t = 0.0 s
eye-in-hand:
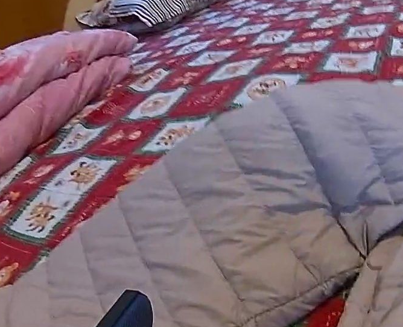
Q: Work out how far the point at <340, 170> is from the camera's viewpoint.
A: 23.9cm
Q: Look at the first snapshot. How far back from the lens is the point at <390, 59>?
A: 49.7cm
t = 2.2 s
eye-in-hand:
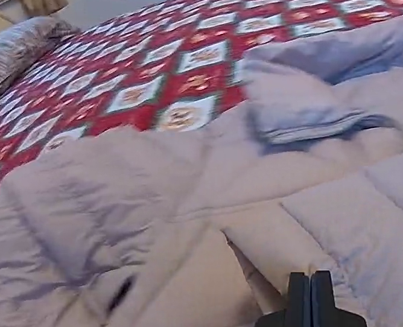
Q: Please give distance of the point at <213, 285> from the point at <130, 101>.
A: 38.5cm
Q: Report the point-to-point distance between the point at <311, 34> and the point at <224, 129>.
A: 29.1cm
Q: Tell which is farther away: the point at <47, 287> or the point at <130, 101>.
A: the point at <130, 101>
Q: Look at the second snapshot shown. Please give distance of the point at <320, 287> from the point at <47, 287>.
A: 20.5cm
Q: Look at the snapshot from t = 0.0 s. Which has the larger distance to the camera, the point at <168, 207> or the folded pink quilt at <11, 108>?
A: the folded pink quilt at <11, 108>
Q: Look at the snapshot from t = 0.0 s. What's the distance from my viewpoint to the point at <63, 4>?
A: 113.5cm
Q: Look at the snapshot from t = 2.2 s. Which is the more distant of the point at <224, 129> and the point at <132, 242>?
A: the point at <224, 129>
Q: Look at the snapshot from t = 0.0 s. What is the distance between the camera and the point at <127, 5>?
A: 107.1cm
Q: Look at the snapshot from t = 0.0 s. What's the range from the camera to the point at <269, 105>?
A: 27.2cm
